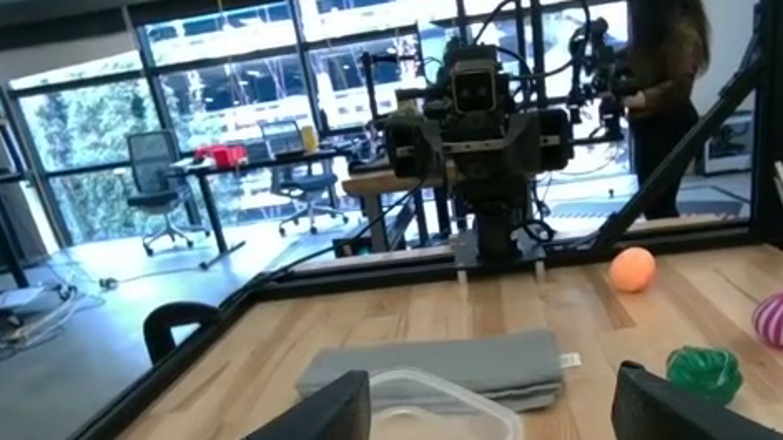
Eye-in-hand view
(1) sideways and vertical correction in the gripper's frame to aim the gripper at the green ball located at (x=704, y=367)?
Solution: The gripper should go 0.184 metres to the right and 0.127 metres down.
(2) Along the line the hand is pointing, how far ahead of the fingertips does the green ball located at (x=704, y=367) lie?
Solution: 0.258 metres ahead.
